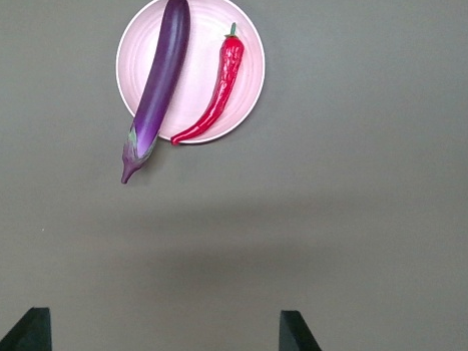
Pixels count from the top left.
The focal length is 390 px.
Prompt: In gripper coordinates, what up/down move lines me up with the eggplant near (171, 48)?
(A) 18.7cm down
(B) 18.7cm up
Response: B

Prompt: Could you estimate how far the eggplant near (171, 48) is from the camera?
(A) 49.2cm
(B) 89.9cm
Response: A

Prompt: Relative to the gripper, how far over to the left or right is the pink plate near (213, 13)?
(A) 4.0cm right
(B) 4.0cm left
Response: A

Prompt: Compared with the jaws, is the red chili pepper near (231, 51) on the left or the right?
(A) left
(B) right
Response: B

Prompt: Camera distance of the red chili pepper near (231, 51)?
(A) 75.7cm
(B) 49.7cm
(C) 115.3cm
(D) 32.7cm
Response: B

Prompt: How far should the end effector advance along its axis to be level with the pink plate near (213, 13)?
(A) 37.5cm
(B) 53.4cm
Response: A

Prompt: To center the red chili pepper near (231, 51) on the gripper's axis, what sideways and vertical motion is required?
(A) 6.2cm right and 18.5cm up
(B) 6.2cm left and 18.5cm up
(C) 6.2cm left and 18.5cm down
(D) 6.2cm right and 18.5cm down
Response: A

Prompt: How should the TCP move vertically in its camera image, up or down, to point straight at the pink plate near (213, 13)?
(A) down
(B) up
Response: B

